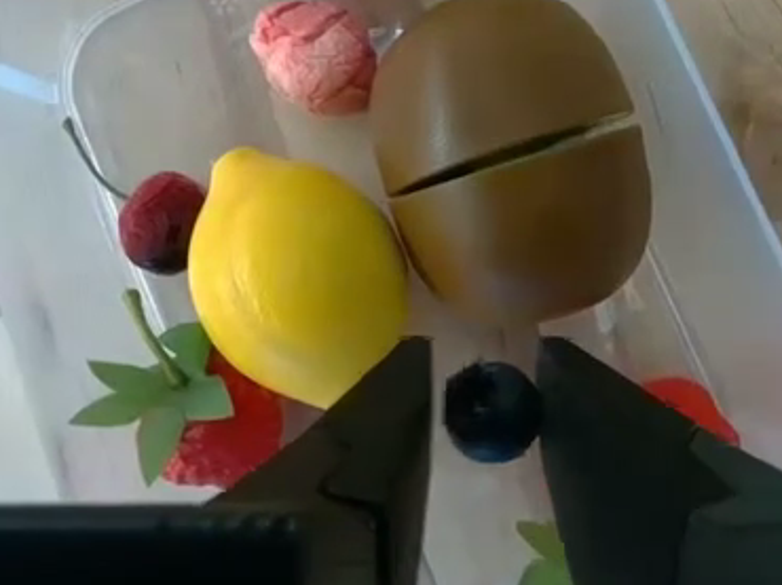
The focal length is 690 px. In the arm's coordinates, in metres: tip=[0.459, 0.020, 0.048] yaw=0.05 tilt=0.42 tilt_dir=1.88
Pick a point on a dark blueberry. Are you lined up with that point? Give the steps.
Dark blueberry: pixel (493, 414)
Spot straight below the gripper: (497, 373)
Gap right in the image ≈ 0.000 m
Gap up in the image ≈ -0.004 m
Image right, in the arm's axes = (cos(yaw), sin(yaw)) = (cos(0.05), sin(0.05)) = (0.999, 0.050)
Image up, in the arm's axes = (-sin(yaw), cos(yaw)) = (-0.050, 0.999)
Move = gap right × image right + gap up × image up = 0.000 × (0.999, 0.050) + (-0.004) × (-0.050, 0.999) = (0.000, -0.004) m
Goal = tip + move = (0.459, 0.020) + (0.000, -0.004) = (0.459, 0.016) m
Length of the move = √(0.000² + (-0.004)²) = 0.004 m
Lined up (within 0.02 m)? 0.004 < 0.02, so yes
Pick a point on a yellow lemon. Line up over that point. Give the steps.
Yellow lemon: pixel (299, 279)
Spot straight below the gripper: (497, 373)
Gap right in the image ≈ -0.037 m
Gap up in the image ≈ 0.016 m
Image right, in the arm's axes = (cos(yaw), sin(yaw)) = (cos(0.05), sin(0.05)) = (0.999, 0.050)
Image up, in the arm's axes = (-sin(yaw), cos(yaw)) = (-0.050, 0.999)
Move = gap right × image right + gap up × image up = -0.037 × (0.999, 0.050) + 0.016 × (-0.050, 0.999) = (-0.038, 0.014) m
Goal = tip + move = (0.459, 0.020) + (-0.038, 0.014) = (0.421, 0.034) m
Length of the move = √((-0.038)² + 0.014²) = 0.040 m
Lined up before moving (within 0.02 m)? 0.040 ≥ 0.02, so no
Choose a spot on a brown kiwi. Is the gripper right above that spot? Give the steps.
Brown kiwi: pixel (514, 153)
Spot straight below the gripper: (497, 373)
Gap right in the image ≈ 0.003 m
Gap up in the image ≈ 0.038 m
Image right, in the arm's axes = (cos(yaw), sin(yaw)) = (cos(0.05), sin(0.05)) = (0.999, 0.050)
Image up, in the arm's axes = (-sin(yaw), cos(yaw)) = (-0.050, 0.999)
Move = gap right × image right + gap up × image up = 0.003 × (0.999, 0.050) + 0.038 × (-0.050, 0.999) = (0.001, 0.038) m
Goal = tip + move = (0.459, 0.020) + (0.001, 0.038) = (0.460, 0.058) m
Length of the move = √(0.001² + 0.038²) = 0.038 m
Lined up (within 0.02 m)? 0.038 ≥ 0.02, so no
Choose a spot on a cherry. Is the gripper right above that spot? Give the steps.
Cherry: pixel (159, 218)
Spot straight below the gripper: (497, 373)
Gap right in the image ≈ -0.076 m
Gap up in the image ≈ 0.030 m
Image right, in the arm's axes = (cos(yaw), sin(yaw)) = (cos(0.05), sin(0.05)) = (0.999, 0.050)
Image up, in the arm's axes = (-sin(yaw), cos(yaw)) = (-0.050, 0.999)
Move = gap right × image right + gap up × image up = -0.076 × (0.999, 0.050) + 0.030 × (-0.050, 0.999) = (-0.077, 0.026) m
Goal = tip + move = (0.459, 0.020) + (-0.077, 0.026) = (0.382, 0.046) m
Length of the move = √((-0.077)² + 0.026²) = 0.081 m
Lined up (within 0.02 m)? 0.081 ≥ 0.02, so no
